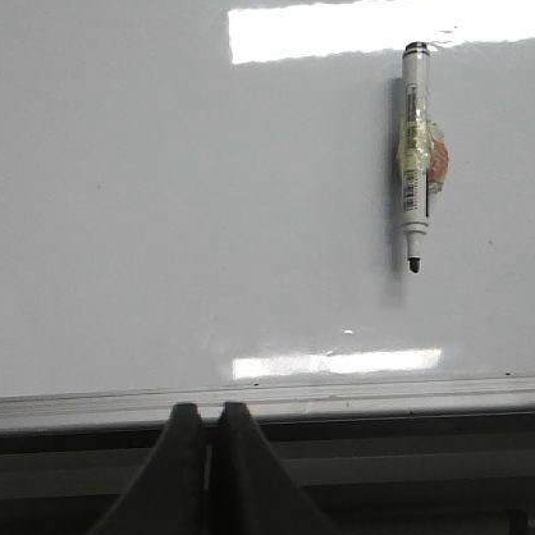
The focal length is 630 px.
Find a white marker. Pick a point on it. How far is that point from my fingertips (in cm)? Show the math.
Where the fingertips would meet: at (207, 448), depth ≈ 11.6 cm
White marker: at (417, 58), depth ≈ 36.5 cm
Forward = object depth - fingertip depth = 36.5 - 11.6 = 24.9 cm
Right of the fingertips ≈ 12.0 cm
Down from the fingertips ≈ -15.4 cm
Total distance = sqrt(forward^2 + right^2 + down^2) = sqrt(24.9^2 + 12.0^2 + (-15.4)^2) = 31.6 cm
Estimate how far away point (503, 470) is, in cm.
38.7
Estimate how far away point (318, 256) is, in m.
0.361
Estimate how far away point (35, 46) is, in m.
0.392
